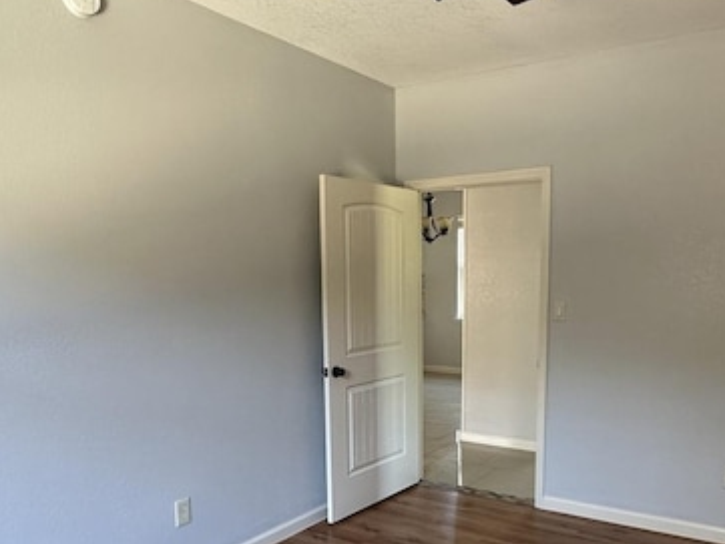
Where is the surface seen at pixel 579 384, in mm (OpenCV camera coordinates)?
(1261, 652, 3380)

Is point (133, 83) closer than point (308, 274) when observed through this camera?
Yes

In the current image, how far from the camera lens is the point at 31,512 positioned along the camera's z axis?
88.7 inches

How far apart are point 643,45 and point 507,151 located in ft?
2.90

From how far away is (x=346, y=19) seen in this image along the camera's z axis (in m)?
3.06

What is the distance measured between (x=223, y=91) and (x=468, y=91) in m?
1.54

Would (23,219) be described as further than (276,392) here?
No

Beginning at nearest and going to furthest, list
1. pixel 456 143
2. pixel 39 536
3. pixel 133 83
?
pixel 39 536
pixel 133 83
pixel 456 143

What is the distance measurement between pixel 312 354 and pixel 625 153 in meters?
2.03

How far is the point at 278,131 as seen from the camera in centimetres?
332

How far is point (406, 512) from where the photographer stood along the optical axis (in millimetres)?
3530

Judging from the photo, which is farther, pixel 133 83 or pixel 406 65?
pixel 406 65

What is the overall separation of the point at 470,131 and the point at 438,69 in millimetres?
401

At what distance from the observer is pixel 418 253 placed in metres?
4.03

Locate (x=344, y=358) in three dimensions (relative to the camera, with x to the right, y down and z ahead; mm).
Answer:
(-93, 499, 3445)

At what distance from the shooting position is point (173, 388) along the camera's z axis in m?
2.75

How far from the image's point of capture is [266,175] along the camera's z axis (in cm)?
323

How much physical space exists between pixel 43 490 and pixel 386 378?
1997 millimetres

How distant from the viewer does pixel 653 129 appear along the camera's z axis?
320 centimetres

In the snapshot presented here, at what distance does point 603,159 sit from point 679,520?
2.02 meters

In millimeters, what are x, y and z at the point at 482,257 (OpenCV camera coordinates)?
(1076, -109, 5363)

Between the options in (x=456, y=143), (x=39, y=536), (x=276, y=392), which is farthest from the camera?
(x=456, y=143)

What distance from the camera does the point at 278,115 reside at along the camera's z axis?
332cm
